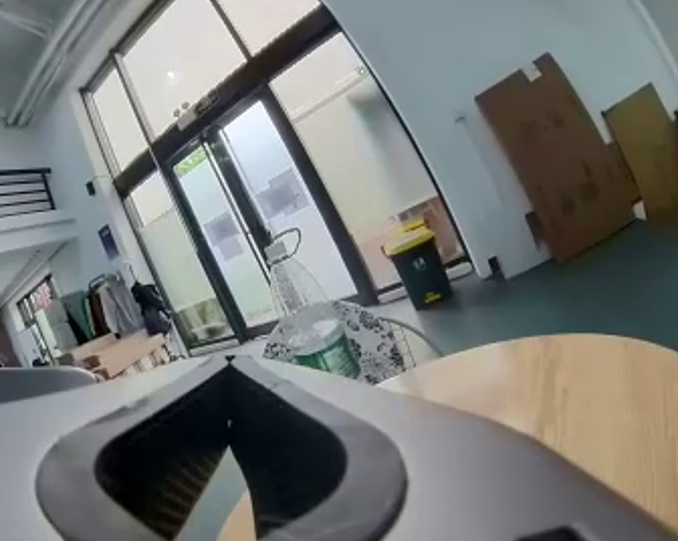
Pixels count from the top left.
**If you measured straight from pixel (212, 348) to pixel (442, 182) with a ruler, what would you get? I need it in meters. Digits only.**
3.07

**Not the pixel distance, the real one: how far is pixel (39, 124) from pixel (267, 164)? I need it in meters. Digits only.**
3.96

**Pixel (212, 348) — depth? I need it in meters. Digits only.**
3.56

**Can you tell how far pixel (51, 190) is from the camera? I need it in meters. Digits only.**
3.08

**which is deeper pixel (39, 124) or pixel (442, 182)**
pixel (39, 124)

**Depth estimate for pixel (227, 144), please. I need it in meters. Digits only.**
2.84

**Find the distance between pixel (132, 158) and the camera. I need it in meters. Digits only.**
3.05

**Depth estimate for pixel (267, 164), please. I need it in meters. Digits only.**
2.85

